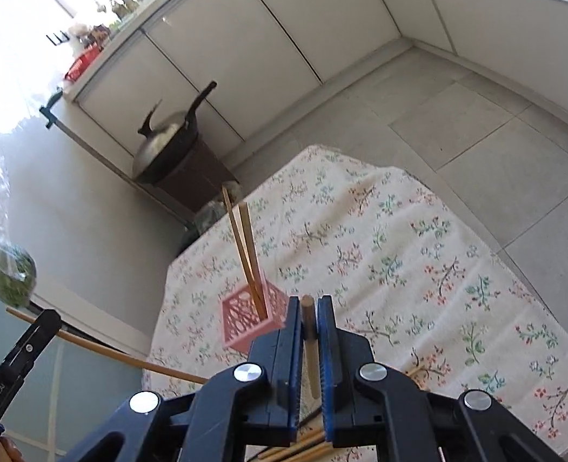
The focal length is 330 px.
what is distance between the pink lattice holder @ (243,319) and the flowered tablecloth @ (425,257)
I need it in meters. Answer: Approximately 0.245 m.
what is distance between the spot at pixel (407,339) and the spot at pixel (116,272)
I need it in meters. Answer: Approximately 0.838 m.
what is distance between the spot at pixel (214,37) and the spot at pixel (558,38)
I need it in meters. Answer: Approximately 1.079 m.
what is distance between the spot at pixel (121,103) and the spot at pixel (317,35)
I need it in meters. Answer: Approximately 0.805 m.
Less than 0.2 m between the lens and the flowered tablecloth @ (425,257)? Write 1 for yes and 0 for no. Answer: 0
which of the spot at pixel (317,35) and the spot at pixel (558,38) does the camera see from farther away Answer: The spot at pixel (317,35).
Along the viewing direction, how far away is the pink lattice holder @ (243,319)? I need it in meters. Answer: Approximately 0.423 m.
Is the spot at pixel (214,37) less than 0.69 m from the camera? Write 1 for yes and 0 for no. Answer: 0
